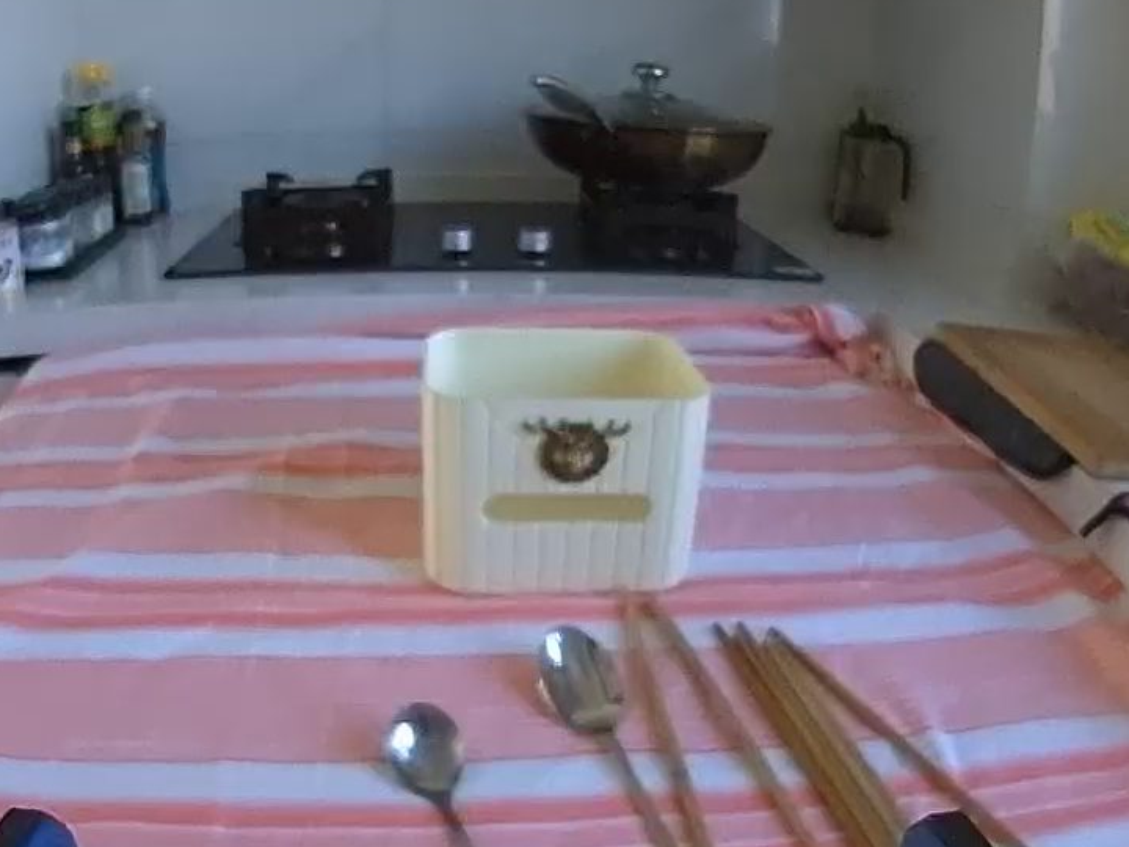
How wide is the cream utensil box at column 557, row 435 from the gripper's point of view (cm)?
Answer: Somewhere near 15.4 cm.
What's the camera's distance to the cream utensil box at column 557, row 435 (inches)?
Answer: The camera is 20.3 in from the cream utensil box at column 557, row 435.
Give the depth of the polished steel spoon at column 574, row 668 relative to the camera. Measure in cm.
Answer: It's about 47.5 cm away.
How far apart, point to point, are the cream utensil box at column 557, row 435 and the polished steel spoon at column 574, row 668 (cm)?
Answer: It comes to 12.7 cm.
